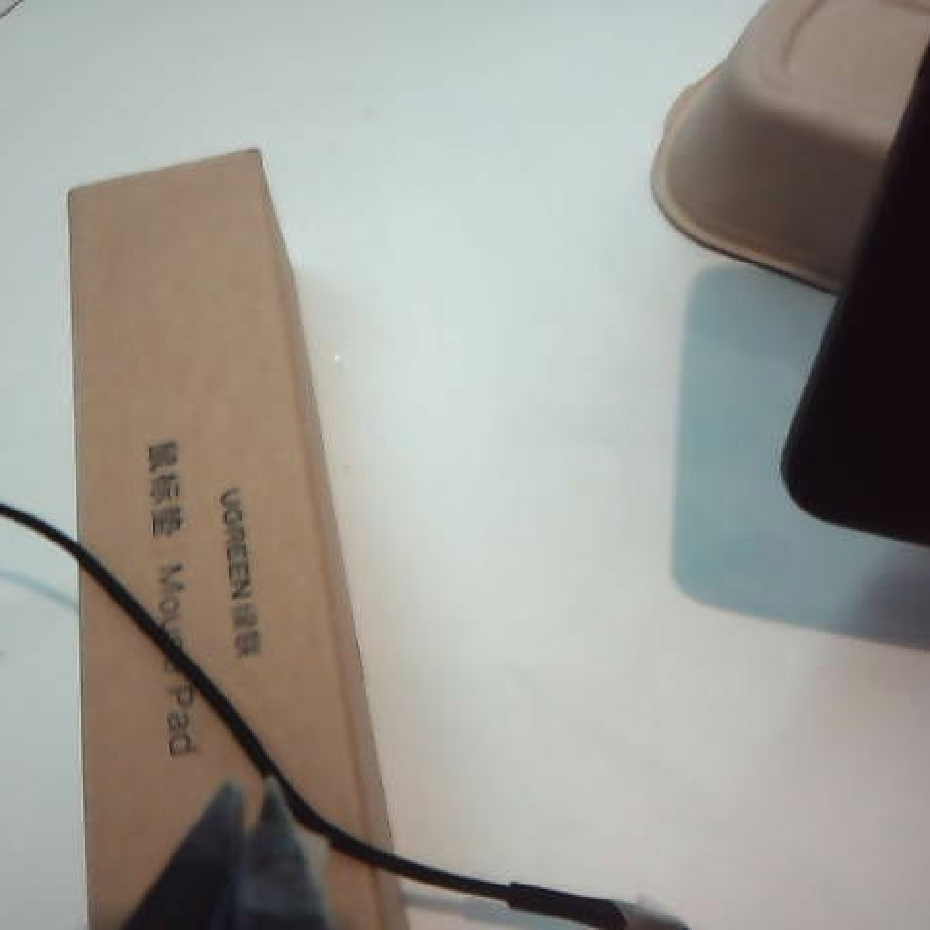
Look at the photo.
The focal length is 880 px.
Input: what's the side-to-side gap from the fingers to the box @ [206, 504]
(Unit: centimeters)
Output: left 2.8 cm
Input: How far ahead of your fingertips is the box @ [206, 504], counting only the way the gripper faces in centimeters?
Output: 13.9 cm
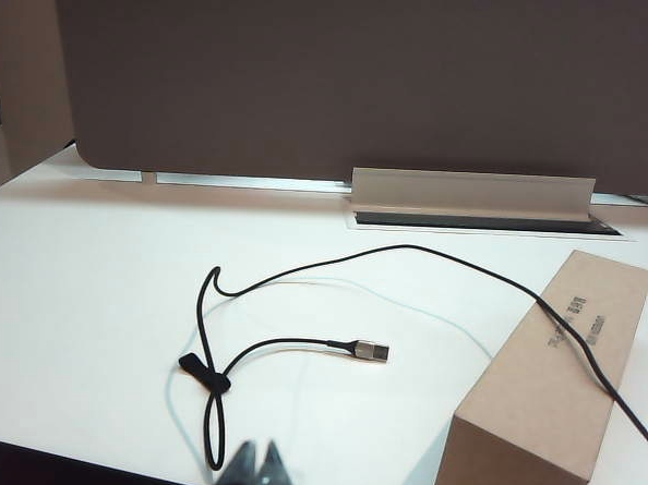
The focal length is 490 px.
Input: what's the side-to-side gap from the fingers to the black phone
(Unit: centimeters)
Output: left 16.1 cm
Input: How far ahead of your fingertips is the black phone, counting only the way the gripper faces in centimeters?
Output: 11.4 cm
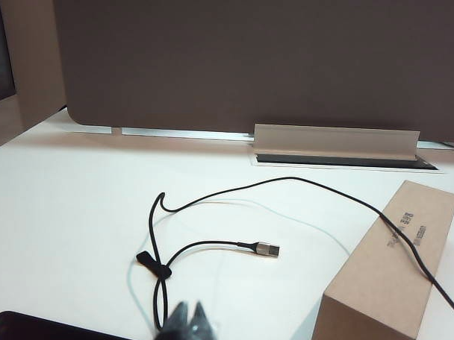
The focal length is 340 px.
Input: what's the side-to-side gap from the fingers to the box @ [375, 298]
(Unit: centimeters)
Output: right 12.4 cm
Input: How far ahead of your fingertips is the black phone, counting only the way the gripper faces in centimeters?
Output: 11.6 cm
